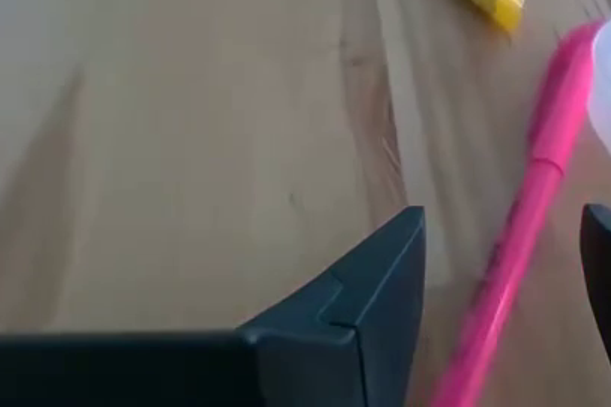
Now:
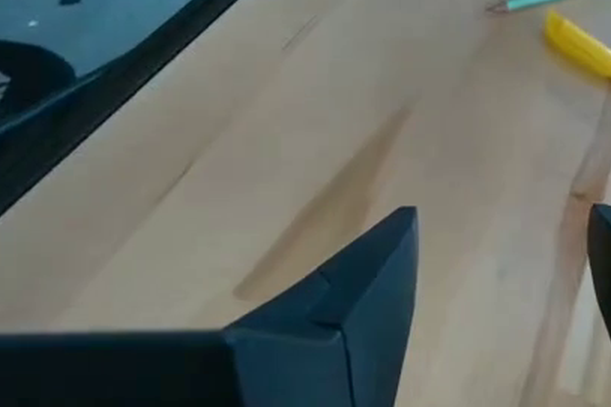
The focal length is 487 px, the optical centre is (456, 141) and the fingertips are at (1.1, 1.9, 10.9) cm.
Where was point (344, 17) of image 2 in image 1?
out of view
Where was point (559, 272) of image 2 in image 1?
[366, 151]
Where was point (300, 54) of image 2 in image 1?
out of view
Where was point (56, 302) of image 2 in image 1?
out of view
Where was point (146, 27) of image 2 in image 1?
out of view
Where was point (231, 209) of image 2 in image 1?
out of view
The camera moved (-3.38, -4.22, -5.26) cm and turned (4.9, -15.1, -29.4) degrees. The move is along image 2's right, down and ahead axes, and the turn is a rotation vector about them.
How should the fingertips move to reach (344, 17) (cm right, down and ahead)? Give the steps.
In image 1: out of view, so can't triangulate
Depth by eye ≈ 28.2 cm
Right of the camera = (x - centre x) * depth / focal length = (344 - 456) * 28.2 / 487 = -6.5 cm
Down from the camera = (y - centre y) * depth / focal length = (17 - 141) * 28.2 / 487 = -7.2 cm
Offset = (right, down, depth) - fingertips = (-6.5, -7.2, 28.2) - (1.1, 1.9, 10.9) = (-7.6, -9.1, 17.3) cm
Between the fingers? no
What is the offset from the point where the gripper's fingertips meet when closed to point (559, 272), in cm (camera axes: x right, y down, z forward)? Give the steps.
In image 1: (366, 151)
Lens distortion: small
Corrected for the turn = (366, 151) rotated by (-4.9, 15.1, 29.4) degrees = (486, 178)
Parallax in y = 178 - 272 = -94 px
Pixels from centre = 178 - 141 = 37 px
Depth = (focal length * move down - pixels from centre * move ahead) / parallax = (487 * (-4.22) - 37 * (-5.26)) / (-94) = (-2055.14 - (-194.62)) / (-94) = -1860.52 / (-94) = 19.8 cm
Right of the camera = (x - centre x) * depth / focal length = (559 - 456) * 19.8 / 487 = 4.2 cm
Down from the camera = (y - centre y) * depth / focal length = (272 - 141) * 19.8 / 487 = 5.3 cm
Offset = (right, down, depth) - fingertips = (4.2, 5.3, 19.8) - (1.1, 1.9, 10.9) = (3.1, 3.4, 8.9) cm
Between the fingers? no
